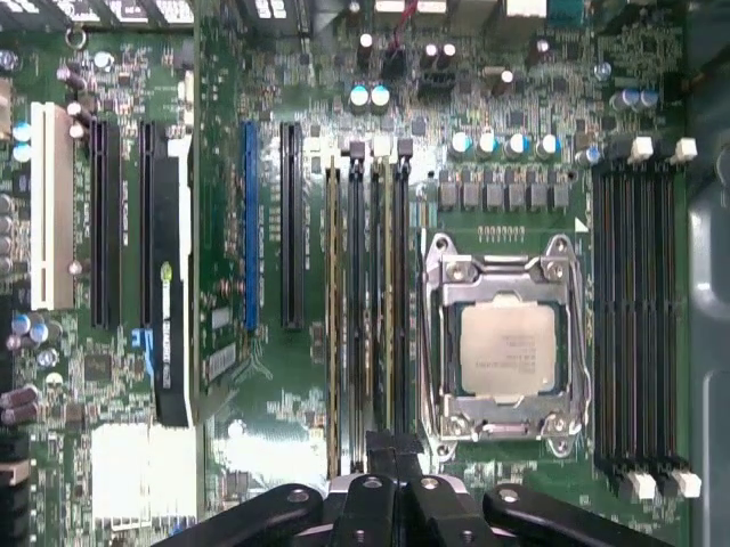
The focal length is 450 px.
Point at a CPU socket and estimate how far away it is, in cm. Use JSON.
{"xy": [503, 370], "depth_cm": 20.1}
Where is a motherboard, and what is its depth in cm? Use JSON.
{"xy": [288, 242], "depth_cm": 20.1}
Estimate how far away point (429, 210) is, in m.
0.207
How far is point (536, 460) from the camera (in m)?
0.208
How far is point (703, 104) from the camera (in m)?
0.203
